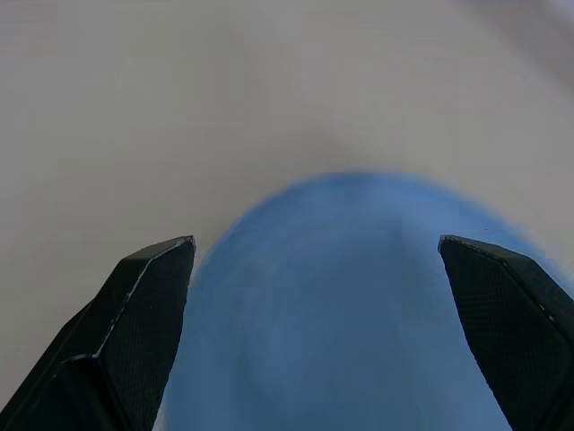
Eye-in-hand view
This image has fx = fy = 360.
the spot at (344, 298) further from lens than the spot at (117, 266)
1. No
2. Yes
Answer: 2.
the spot at (327, 269) further from lens than the spot at (332, 364)
1. No
2. Yes
Answer: 2.
Estimate, in the real 3D scene, the distance from the spot at (332, 364) to the spot at (249, 273).
1. 46 mm
2. 31 mm
Answer: 1.
Please tell me the depth of the spot at (301, 391) as seen from the camera.
1. 85 mm
2. 123 mm
3. 178 mm
Answer: 2.
